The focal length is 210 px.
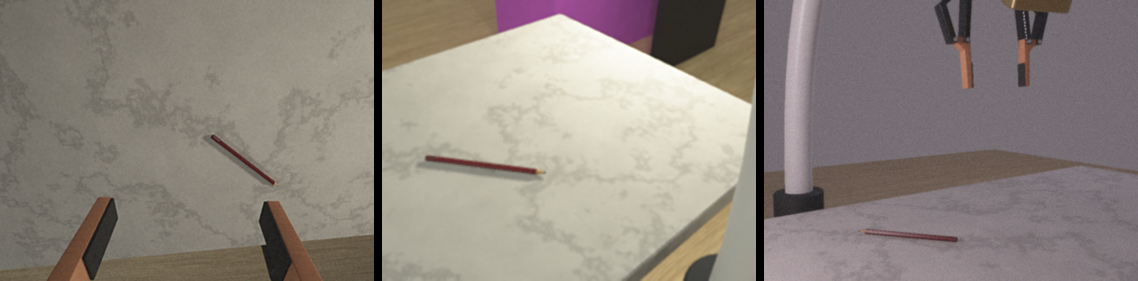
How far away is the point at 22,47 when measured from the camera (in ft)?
0.890

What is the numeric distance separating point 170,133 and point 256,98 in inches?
5.26

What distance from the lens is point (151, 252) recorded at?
44.7 centimetres

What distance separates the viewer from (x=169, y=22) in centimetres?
24.5

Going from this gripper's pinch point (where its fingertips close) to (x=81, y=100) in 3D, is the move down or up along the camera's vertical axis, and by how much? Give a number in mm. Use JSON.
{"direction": "up", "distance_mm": 90}

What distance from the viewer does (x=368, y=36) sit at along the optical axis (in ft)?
0.771

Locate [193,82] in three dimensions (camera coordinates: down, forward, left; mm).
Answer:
(-77, 276, -8)

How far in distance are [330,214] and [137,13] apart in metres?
0.441

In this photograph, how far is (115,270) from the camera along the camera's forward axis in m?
1.678

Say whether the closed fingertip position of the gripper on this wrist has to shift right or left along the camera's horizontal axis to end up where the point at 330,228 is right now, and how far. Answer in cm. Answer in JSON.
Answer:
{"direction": "right", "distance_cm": 26.9}

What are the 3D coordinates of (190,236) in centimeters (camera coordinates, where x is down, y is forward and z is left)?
(19.2, 41.5, -0.7)

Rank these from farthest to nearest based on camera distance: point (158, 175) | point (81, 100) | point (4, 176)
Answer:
point (4, 176)
point (158, 175)
point (81, 100)

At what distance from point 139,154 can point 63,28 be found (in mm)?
193

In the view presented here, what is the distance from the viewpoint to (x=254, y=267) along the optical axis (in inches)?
60.88

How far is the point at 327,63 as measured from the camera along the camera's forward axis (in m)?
0.252

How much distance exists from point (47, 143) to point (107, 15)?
219 millimetres

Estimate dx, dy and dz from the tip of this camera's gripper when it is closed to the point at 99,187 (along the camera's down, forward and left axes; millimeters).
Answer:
(51, 274, 155)

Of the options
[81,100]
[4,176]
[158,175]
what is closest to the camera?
[81,100]

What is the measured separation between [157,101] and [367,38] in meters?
0.268

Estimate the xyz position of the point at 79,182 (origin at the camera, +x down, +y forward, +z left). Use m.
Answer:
(0.075, 0.370, 0.189)

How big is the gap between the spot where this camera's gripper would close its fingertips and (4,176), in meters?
0.426

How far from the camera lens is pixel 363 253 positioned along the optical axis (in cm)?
139.7

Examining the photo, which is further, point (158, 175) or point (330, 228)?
point (330, 228)

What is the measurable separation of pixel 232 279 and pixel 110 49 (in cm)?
189.9

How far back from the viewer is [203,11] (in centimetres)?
23.8

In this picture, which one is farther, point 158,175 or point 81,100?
point 158,175
